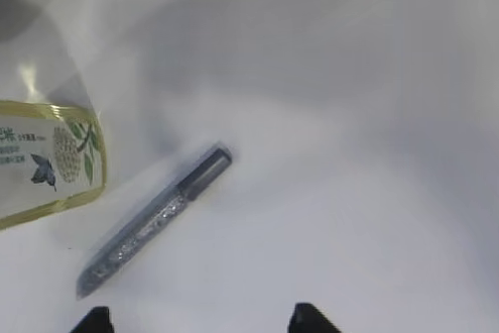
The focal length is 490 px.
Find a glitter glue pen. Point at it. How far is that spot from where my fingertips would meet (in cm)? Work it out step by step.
Where the fingertips would meet: at (197, 319), depth: about 12.1 cm
Glitter glue pen: at (154, 220), depth: about 28.9 cm
Ahead = object depth - fingertip depth = 28.9 - 12.1 = 16.8 cm
Right of the fingertips: about -2.6 cm
Down from the fingertips: about -2.2 cm
Straight-line distance = sqrt(ahead^2 + right^2 + down^2) = sqrt(16.8^2 + (-2.6)^2 + (-2.2)^2) = 17.1 cm
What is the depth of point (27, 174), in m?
0.219
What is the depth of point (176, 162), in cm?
29.2
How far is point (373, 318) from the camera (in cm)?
27.9
